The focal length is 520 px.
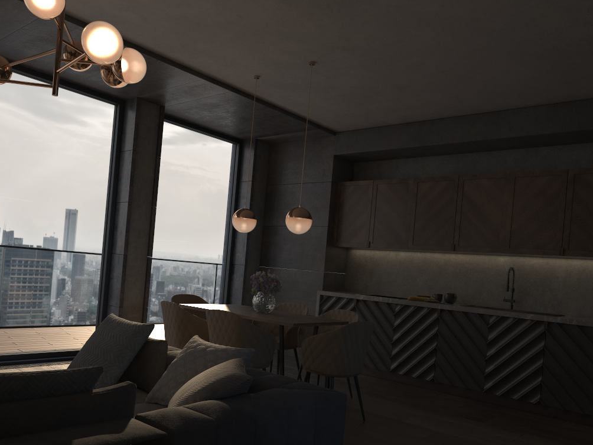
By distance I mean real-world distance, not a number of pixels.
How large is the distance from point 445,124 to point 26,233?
15.4 ft

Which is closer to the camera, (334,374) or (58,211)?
(334,374)

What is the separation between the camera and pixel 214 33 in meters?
4.41

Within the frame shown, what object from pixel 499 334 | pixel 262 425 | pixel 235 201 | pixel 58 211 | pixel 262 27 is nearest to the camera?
pixel 262 425

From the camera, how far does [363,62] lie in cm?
473

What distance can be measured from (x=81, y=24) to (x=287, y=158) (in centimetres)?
361

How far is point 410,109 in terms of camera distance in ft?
19.2

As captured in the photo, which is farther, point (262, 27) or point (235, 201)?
point (235, 201)

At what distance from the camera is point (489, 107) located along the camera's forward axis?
5.57 m

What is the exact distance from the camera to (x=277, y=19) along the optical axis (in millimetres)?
4080

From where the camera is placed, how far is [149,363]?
3136 mm

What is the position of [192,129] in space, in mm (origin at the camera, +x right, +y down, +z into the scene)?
(-1383, -1222, 7064)

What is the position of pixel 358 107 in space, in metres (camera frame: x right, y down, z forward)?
(0.69, -1.27, 5.94)

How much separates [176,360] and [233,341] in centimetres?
102

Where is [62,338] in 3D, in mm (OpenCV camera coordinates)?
(-2580, 1277, 5675)

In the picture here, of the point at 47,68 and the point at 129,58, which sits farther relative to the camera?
the point at 47,68

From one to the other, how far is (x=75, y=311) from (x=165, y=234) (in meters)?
1.48

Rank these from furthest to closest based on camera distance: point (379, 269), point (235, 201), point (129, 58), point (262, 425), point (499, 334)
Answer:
point (235, 201) > point (379, 269) > point (499, 334) > point (129, 58) > point (262, 425)

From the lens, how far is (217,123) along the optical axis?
6.91 m

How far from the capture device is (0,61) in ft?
11.2

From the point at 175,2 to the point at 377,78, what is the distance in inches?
78.6

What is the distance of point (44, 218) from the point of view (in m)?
5.56

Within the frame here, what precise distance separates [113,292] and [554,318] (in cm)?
471
